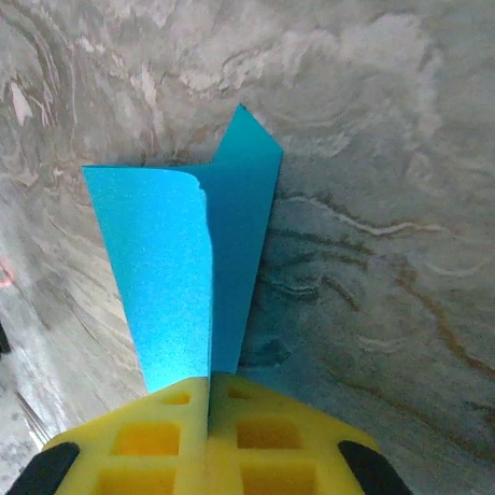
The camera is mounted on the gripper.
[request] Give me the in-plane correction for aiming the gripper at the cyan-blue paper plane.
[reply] Left: 5 millimetres, then up: 32 millimetres.
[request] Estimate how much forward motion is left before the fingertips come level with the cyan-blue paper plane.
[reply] Roughly 21 millimetres.
